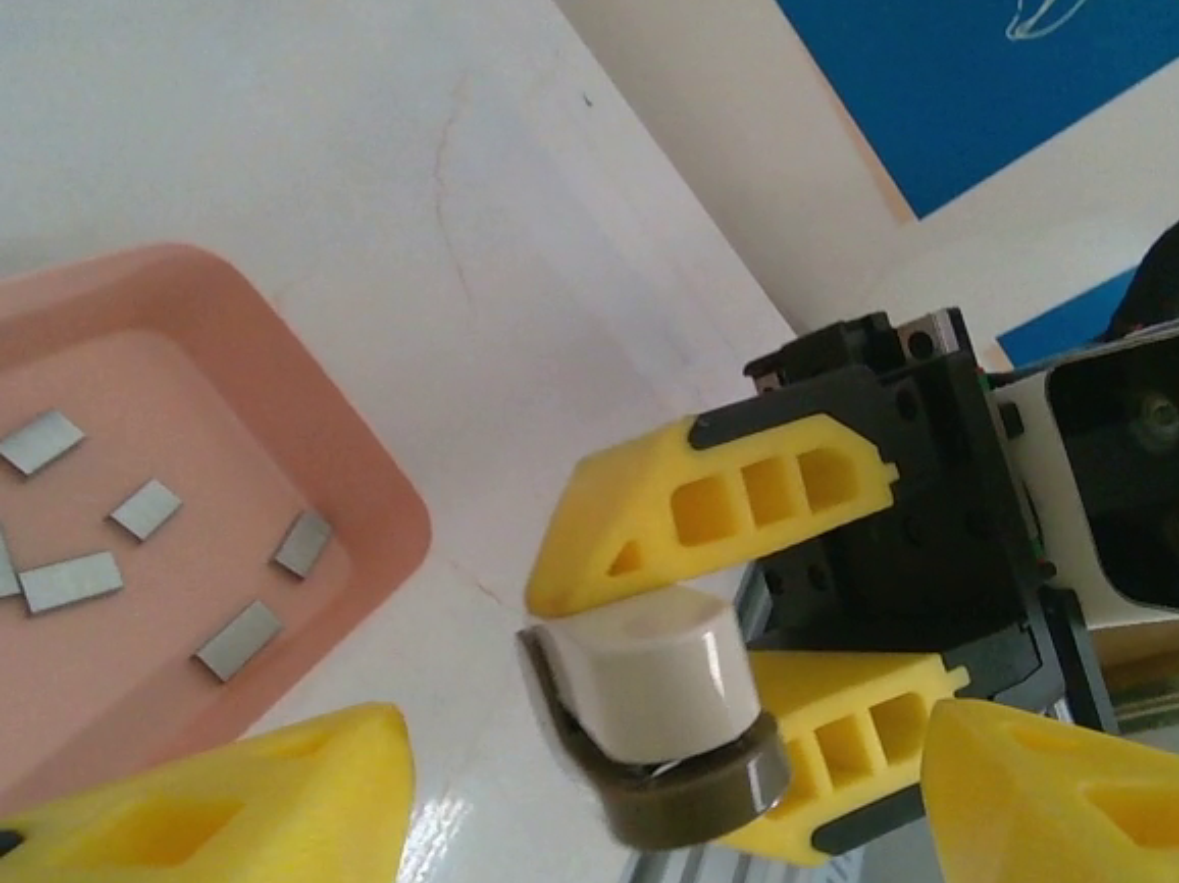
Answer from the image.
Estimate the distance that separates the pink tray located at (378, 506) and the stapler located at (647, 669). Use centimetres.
20.5 centimetres
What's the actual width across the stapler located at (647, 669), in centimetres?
3.0 centimetres
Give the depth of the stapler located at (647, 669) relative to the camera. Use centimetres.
10.0 centimetres
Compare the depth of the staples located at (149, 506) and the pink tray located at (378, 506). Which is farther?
The pink tray
